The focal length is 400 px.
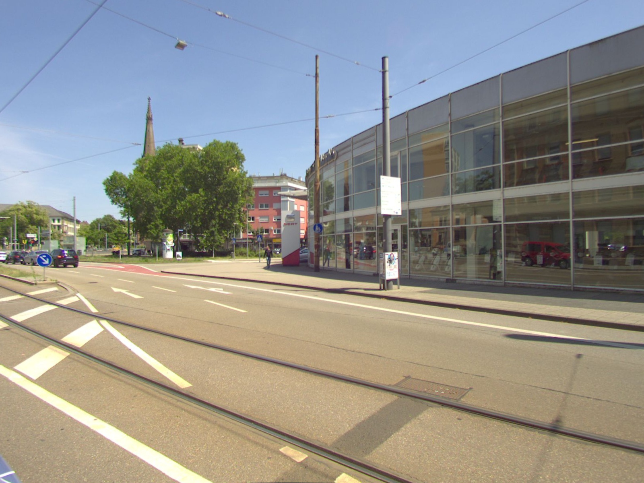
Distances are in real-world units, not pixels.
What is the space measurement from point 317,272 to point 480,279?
972cm

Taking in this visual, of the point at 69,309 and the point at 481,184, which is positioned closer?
the point at 69,309

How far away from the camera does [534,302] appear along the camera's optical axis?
33.3 ft

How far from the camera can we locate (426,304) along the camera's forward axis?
10.7 meters

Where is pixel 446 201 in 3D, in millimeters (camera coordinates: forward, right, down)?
(15951, 4794, -1519)

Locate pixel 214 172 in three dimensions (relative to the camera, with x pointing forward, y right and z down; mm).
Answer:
(71619, -19622, -12235)

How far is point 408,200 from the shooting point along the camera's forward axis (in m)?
17.5

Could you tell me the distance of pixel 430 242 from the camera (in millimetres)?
25379

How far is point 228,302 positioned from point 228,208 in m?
58.3

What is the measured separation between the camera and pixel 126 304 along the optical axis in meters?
10.1

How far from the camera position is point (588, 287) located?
40.3 feet

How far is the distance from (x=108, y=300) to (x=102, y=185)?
72962 millimetres

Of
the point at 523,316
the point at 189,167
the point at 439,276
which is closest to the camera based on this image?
the point at 523,316

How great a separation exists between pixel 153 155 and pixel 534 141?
217ft

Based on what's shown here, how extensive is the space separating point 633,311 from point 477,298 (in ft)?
10.4

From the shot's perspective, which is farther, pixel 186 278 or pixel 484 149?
pixel 186 278

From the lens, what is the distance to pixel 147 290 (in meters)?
14.7

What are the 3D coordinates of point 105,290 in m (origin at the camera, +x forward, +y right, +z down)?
(14.75, -8.25, 1.79)

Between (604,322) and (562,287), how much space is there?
4997 millimetres

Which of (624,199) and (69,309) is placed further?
(624,199)

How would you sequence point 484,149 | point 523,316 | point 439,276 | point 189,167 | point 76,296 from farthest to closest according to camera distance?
point 189,167 > point 484,149 > point 439,276 > point 76,296 > point 523,316

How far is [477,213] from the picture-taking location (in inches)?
638

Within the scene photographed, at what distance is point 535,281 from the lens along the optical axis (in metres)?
13.4
